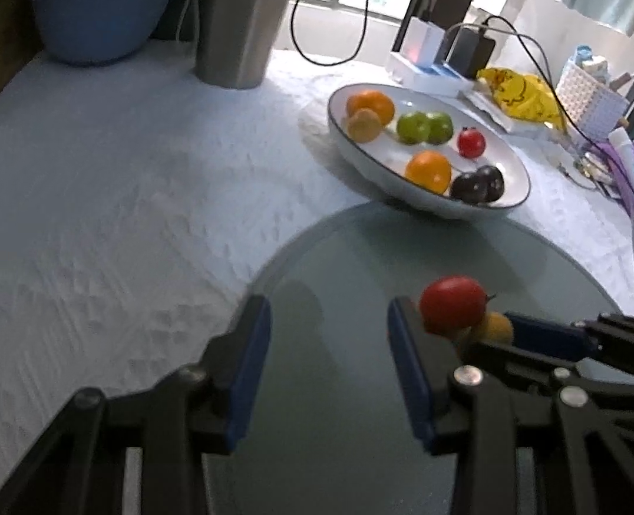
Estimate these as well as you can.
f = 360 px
Operator: Which one is less deep in the scene, point (351, 330) or point (372, 184)?
[A] point (351, 330) [B] point (372, 184)
Robot: A
Operator: Is the gap between the camera and point (540, 129) smaller than 190 millimeters?
[A] No [B] Yes
Robot: A
Operator: How far does point (86, 156) lie from the point of view of this shot?
[A] 191 millimeters [B] 53 millimeters [C] 125 millimeters [D] 82 millimeters
Robot: A
Operator: From where the camera sits, does point (178, 95) lie nearer than point (329, 478)?
[A] Yes [B] No
Robot: B
Operator: depth from camera for point (216, 141)
[A] 469 millimeters [B] 119 millimeters [C] 236 millimeters
Robot: C
